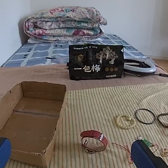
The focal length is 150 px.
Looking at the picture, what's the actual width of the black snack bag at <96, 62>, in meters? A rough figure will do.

Around 0.15 meters.

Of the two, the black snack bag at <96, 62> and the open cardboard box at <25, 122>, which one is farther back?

The black snack bag.

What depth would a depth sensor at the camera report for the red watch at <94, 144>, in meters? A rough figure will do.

Around 0.34 meters.

